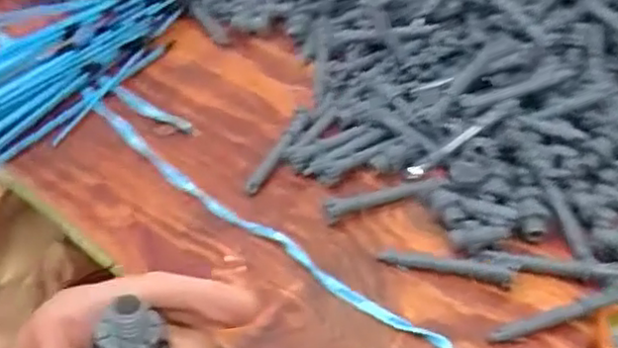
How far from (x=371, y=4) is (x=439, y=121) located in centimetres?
17.2

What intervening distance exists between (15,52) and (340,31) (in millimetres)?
304

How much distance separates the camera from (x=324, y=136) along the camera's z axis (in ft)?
1.900

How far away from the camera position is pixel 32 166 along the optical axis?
57.4cm

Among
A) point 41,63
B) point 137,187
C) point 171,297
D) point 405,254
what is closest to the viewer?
point 171,297

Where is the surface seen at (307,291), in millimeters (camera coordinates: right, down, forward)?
(-2, 84, 475)

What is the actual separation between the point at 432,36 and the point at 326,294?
0.272 metres

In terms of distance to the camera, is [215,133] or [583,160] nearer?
[583,160]

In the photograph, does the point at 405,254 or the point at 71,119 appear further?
the point at 71,119

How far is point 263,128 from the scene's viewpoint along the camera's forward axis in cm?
61.0

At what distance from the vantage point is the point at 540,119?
1.796 ft

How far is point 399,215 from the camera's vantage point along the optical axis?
52.1cm

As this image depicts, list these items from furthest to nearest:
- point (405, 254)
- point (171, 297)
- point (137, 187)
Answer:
1. point (137, 187)
2. point (405, 254)
3. point (171, 297)

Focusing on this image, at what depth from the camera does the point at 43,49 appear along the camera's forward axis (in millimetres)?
632

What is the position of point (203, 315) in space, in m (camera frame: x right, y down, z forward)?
(-0.039, 0.052, 0.241)

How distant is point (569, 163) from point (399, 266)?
0.493 ft

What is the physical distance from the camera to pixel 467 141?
52.8 centimetres

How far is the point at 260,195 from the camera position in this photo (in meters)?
0.543

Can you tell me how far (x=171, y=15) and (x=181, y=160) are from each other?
7.69 inches

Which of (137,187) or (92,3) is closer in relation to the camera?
(137,187)

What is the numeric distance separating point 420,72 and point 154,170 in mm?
245

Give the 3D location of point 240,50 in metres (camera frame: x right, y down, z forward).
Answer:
(-0.071, -0.124, 0.701)

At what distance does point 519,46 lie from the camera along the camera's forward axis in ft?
1.914
